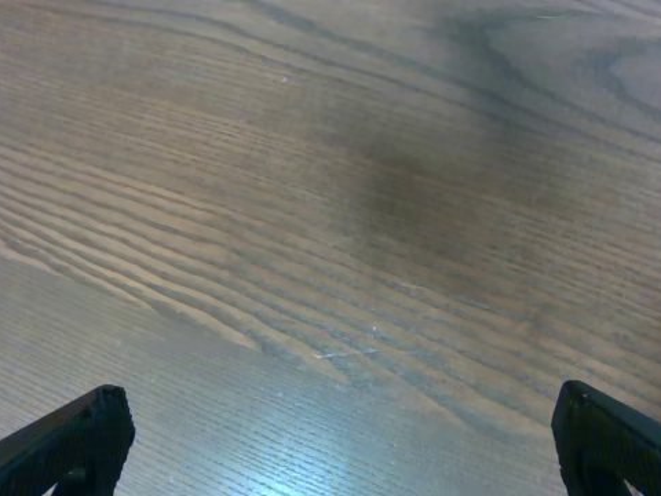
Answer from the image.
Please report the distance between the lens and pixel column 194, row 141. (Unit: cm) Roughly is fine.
Roughly 32 cm.
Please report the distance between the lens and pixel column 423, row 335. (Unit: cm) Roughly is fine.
Roughly 27 cm.
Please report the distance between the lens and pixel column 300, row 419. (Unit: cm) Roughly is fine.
Roughly 27 cm.
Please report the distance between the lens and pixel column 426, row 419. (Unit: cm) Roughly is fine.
Roughly 26 cm.
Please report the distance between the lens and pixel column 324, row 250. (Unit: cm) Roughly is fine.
Roughly 29 cm.
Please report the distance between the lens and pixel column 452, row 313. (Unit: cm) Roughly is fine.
Roughly 27 cm.
